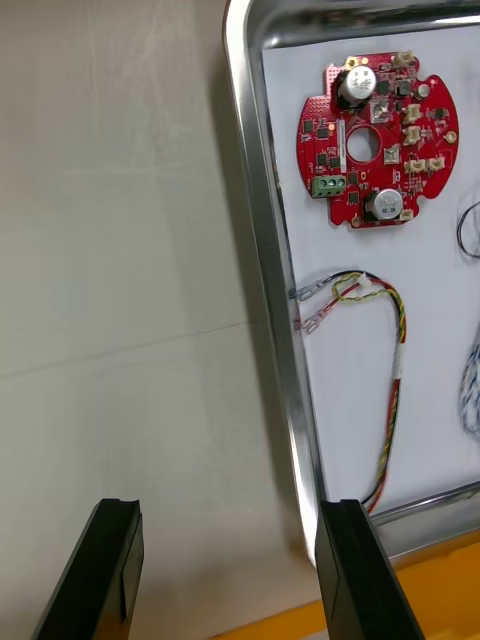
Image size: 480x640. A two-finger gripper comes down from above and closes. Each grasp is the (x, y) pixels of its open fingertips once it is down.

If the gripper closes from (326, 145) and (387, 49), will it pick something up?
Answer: Yes

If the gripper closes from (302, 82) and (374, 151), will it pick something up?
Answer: No

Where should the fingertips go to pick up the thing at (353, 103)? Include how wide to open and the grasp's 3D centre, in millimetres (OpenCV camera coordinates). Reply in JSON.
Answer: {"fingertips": [[331, 122], [373, 65]], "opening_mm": 40, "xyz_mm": [68, -126, 218]}

